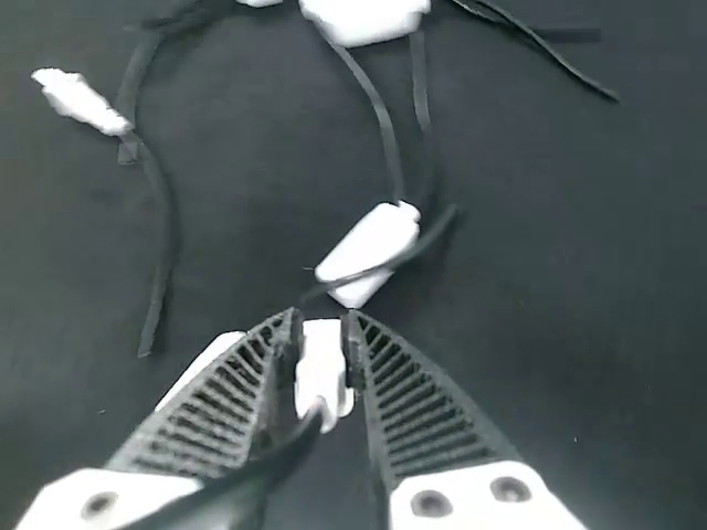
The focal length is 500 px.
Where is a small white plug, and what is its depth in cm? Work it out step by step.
Position in the image: (323, 363)
Edge pixels: (296, 376), (345, 376)
Span in pixels = 345 - 296 = 49 px
Physical span ≈ 1.2 cm
Distance = focal length · physical span / span in pixels = 500 · 1.2 / 49 = 12.2 cm
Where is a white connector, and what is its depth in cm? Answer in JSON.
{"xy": [70, 94], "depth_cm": 27.0}
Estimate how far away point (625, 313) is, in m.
0.25
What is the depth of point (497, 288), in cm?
25.4
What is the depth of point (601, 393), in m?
0.24
